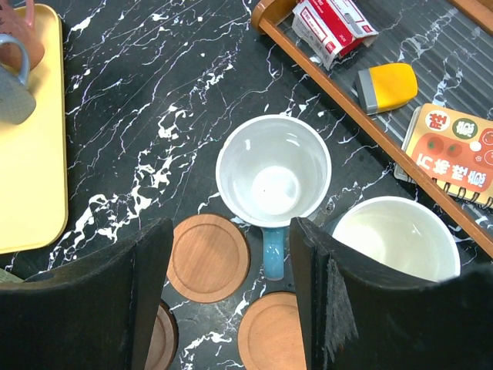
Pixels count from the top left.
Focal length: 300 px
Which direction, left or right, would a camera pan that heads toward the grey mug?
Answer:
left
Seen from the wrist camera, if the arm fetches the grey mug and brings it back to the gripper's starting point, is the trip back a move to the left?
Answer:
no
